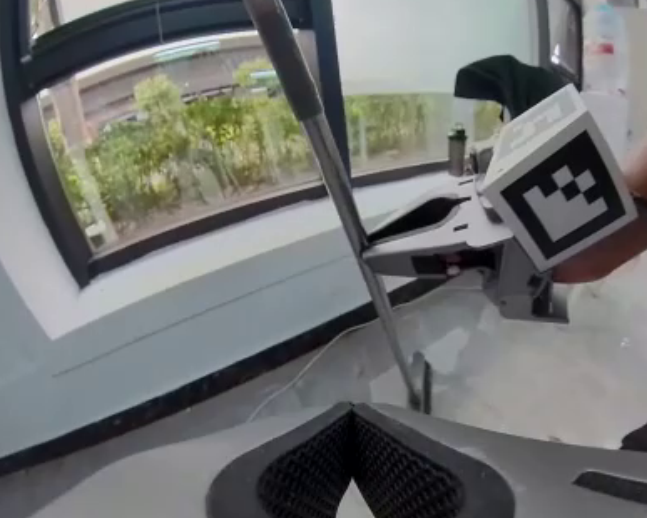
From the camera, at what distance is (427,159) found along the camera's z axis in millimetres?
1112

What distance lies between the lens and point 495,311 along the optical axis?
772 millimetres

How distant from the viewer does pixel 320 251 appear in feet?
2.19

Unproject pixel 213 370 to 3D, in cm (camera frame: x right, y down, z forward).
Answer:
(-31.7, 30.8, 65.0)

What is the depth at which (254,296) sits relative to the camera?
631 millimetres

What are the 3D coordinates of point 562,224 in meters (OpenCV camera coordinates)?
(0.119, -0.020, 0.096)

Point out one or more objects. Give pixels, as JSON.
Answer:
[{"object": "whole pole", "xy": [321, 154]}, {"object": "window", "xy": [171, 74]}]

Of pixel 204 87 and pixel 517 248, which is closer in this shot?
pixel 517 248

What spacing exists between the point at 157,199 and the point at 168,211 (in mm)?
50

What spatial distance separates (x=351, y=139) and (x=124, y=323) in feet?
3.08

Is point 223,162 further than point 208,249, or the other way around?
point 223,162

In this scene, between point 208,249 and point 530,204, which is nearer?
point 530,204

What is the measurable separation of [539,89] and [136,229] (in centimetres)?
140.7

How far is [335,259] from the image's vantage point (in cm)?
69.9

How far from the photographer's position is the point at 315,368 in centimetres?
72.3

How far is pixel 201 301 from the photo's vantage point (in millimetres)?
572

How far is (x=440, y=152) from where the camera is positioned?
1.14 metres

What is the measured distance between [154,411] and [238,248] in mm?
553
